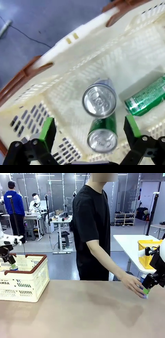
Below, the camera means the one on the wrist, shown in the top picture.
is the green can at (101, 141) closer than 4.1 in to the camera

no

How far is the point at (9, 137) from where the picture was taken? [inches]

6.8 in

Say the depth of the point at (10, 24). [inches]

50.7 in

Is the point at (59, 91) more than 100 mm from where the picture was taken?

yes

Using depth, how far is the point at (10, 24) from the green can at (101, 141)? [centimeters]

168.2 cm

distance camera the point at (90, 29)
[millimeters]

101 mm

